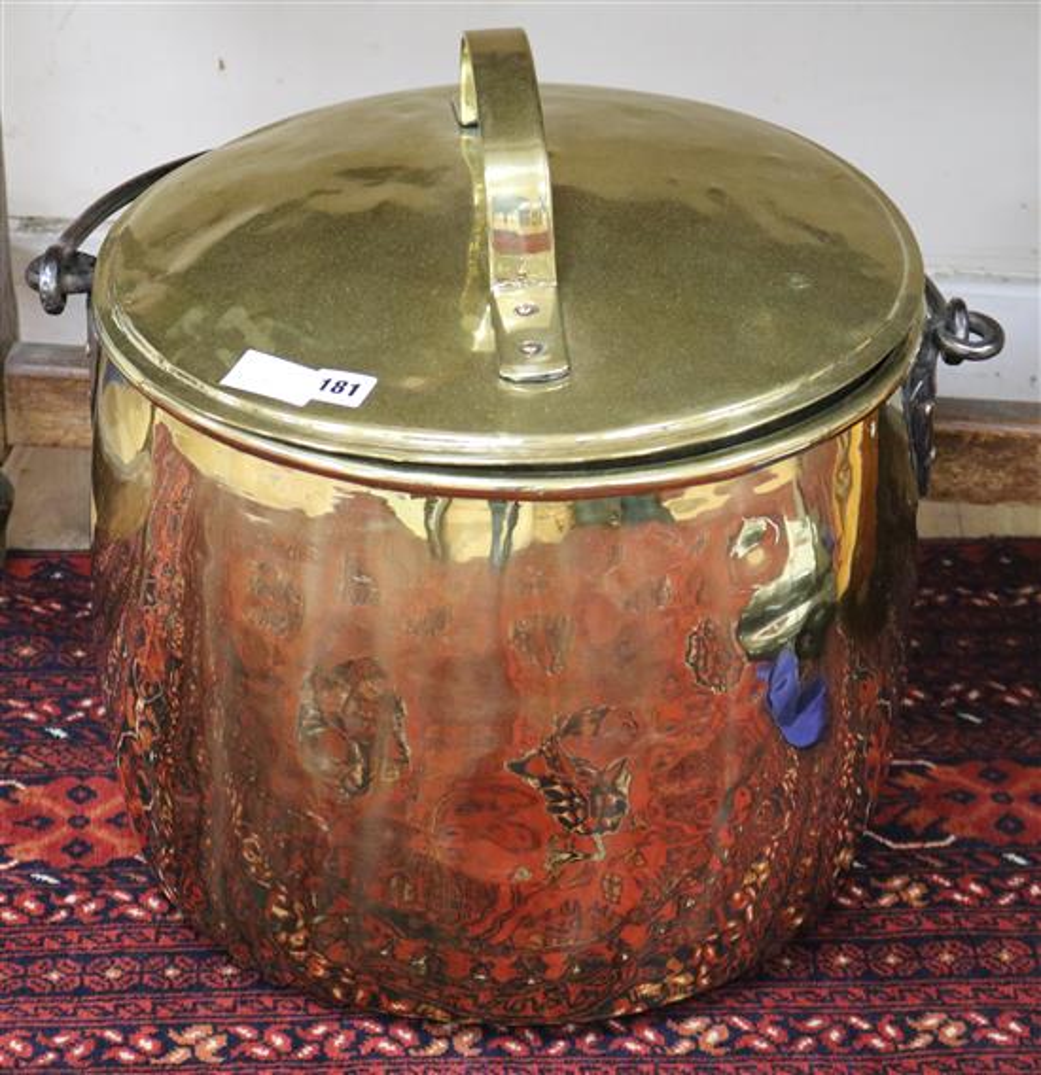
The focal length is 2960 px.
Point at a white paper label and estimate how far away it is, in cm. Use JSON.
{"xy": [298, 381], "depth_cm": 133.6}
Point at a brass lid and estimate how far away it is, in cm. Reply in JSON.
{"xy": [510, 275], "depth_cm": 135.7}
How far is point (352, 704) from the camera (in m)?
1.382
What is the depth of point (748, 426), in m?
1.326
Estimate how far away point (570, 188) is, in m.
1.453
